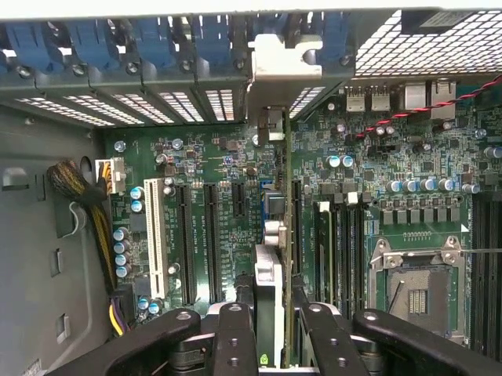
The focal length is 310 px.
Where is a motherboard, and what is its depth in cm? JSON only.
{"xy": [382, 195], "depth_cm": 23.4}
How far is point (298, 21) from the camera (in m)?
0.11
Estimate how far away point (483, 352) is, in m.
0.24
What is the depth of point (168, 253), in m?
0.23
